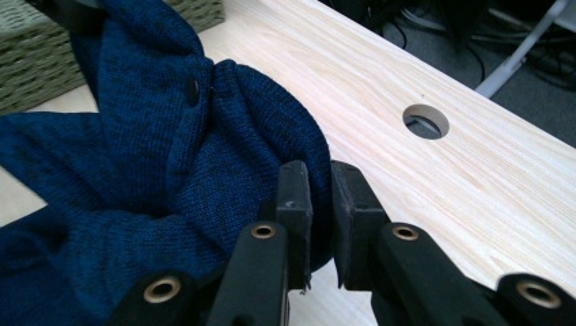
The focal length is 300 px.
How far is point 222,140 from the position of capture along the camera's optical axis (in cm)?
10.2

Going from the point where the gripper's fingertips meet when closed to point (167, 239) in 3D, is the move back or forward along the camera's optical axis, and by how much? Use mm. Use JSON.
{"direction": "back", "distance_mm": 18}

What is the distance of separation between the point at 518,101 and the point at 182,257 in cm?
182.4

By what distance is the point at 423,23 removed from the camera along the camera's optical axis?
169.3 centimetres

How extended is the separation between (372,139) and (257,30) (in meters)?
0.221

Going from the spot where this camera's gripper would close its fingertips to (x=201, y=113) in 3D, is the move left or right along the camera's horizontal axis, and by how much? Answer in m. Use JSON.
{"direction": "left", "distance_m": 0.037}

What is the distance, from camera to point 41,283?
19.9 cm

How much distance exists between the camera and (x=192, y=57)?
0.327ft

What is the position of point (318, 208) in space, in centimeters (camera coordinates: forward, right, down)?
(9.4, 1.0, 1.5)

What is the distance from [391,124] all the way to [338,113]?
5.8 centimetres

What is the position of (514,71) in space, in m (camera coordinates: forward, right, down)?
(1.499, 1.160, -0.468)

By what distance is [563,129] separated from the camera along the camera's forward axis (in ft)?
4.454

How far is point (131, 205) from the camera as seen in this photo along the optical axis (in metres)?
0.112

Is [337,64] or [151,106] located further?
[337,64]

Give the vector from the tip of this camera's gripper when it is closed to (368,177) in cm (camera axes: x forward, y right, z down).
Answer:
(16.7, 6.8, 0.7)

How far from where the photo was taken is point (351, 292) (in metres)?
0.224

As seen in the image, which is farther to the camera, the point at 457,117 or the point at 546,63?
the point at 546,63

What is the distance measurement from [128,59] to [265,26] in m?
0.333

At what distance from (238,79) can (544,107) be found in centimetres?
185.2

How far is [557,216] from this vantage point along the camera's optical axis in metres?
0.266

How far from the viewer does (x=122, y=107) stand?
105mm

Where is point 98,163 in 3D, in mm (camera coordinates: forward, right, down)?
(111, -72, 0)

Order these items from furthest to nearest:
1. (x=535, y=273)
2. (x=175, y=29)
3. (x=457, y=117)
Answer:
1. (x=457, y=117)
2. (x=535, y=273)
3. (x=175, y=29)

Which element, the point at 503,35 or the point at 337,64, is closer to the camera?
the point at 337,64

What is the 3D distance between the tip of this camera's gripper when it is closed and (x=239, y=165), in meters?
0.029

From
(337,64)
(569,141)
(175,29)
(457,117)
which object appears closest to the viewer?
(175,29)
